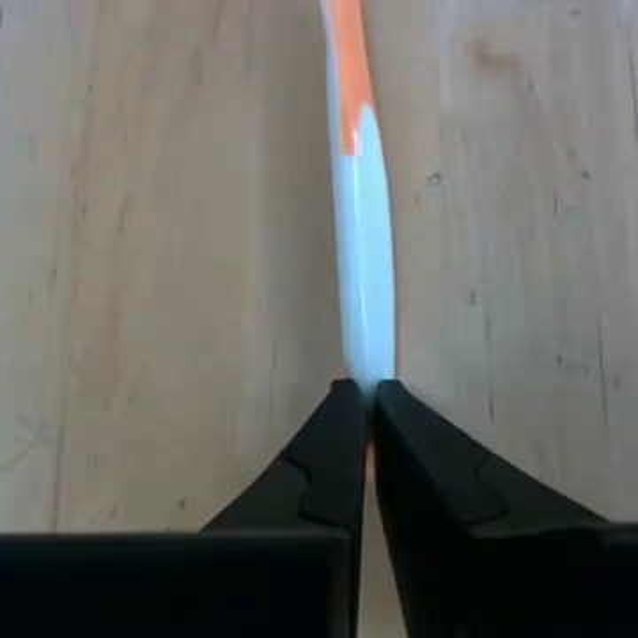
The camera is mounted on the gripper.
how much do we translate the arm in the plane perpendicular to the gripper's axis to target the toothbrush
In the plane normal to the approach direction, the tool must move to align with the toothbrush by 0.4 cm left and 3.5 cm up.
